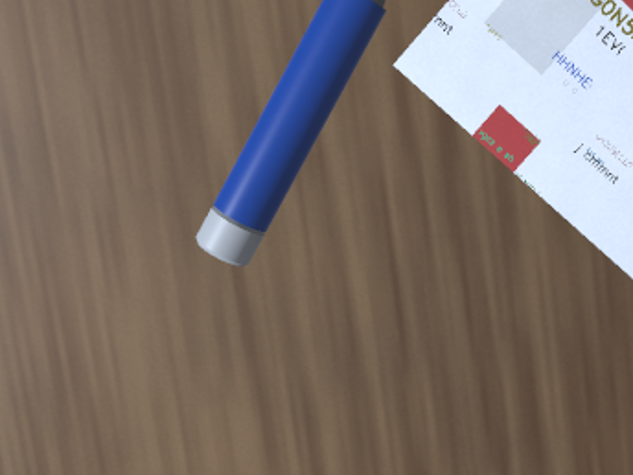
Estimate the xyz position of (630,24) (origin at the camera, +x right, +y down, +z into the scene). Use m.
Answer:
(0.075, -0.051, 0.243)

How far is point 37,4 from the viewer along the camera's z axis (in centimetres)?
25.2

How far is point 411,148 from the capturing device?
0.251m

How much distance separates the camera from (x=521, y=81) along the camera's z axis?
0.246 meters

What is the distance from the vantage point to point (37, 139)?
0.843 ft

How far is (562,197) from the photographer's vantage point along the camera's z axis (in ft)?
0.820

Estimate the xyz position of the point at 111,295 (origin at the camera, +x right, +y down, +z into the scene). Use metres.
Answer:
(-0.050, 0.014, 0.262)

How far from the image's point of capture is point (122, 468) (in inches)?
10.56

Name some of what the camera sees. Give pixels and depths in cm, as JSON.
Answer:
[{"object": "marker", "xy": [308, 92], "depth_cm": 23.7}]

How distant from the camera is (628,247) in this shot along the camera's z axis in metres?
0.250

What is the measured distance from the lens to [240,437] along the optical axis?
0.265 meters
